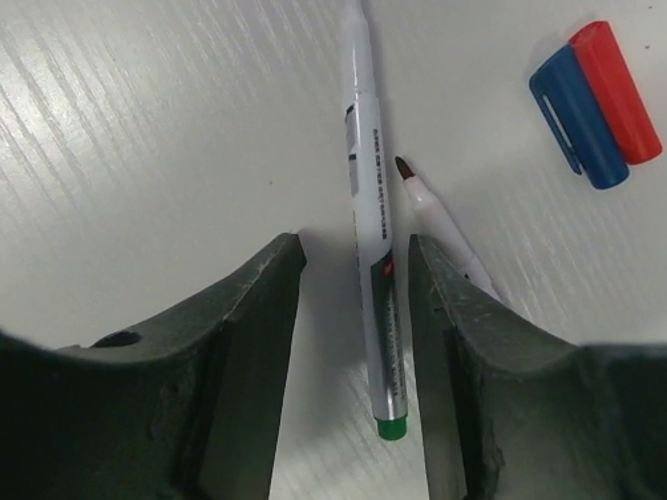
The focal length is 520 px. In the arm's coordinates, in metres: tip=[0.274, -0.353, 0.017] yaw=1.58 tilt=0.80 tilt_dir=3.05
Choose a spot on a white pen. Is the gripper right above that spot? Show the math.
White pen: pixel (371, 213)
Going straight down, the gripper lands at: (378, 250)
Gap right in the image ≈ -0.002 m
Gap up in the image ≈ 0.011 m
Image right, in the arm's axes = (cos(yaw), sin(yaw)) = (cos(1.58), sin(1.58)) = (-0.009, 1.000)
Image up, in the arm's axes = (-sin(yaw), cos(yaw)) = (-1.000, -0.009)
Move = gap right * image right + gap up * image up = -0.002 * (-0.009, 1.000) + 0.011 * (-1.000, -0.009) = (-0.011, -0.002) m
Goal = tip + move = (0.274, -0.353) + (-0.011, -0.002) = (0.263, -0.355) m
Length of the move = sqrt((-0.011)^2 + (-0.002)^2) = 0.011 m
Lined up (within 0.02 m)? 0.011 < 0.02, so yes
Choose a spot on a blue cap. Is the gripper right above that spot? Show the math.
Blue cap: pixel (560, 88)
Going straight down, the gripper lands at: (378, 250)
Gap right in the image ≈ 0.049 m
Gap up in the image ≈ 0.046 m
Image right, in the arm's axes = (cos(yaw), sin(yaw)) = (cos(1.58), sin(1.58)) = (-0.009, 1.000)
Image up, in the arm's axes = (-sin(yaw), cos(yaw)) = (-1.000, -0.009)
Move = gap right * image right + gap up * image up = 0.049 * (-0.009, 1.000) + 0.046 * (-1.000, -0.009) = (-0.046, 0.049) m
Goal = tip + move = (0.274, -0.353) + (-0.046, 0.049) = (0.228, -0.304) m
Length of the move = sqrt((-0.046)^2 + 0.049^2) = 0.067 m
Lined up (within 0.02 m)? 0.067 >= 0.02, so no
